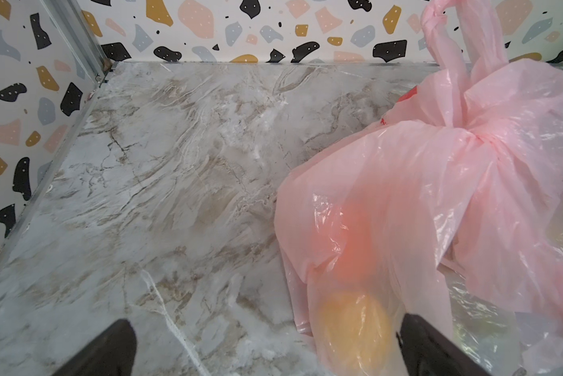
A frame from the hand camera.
> Shift the hand to face the plastic bag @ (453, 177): how much over and up or down?
right: 4.1 in, up: 0.8 in
> How deep is the plastic bag relative to the fingertips, in the gripper's pointing direction?
~2.9 in
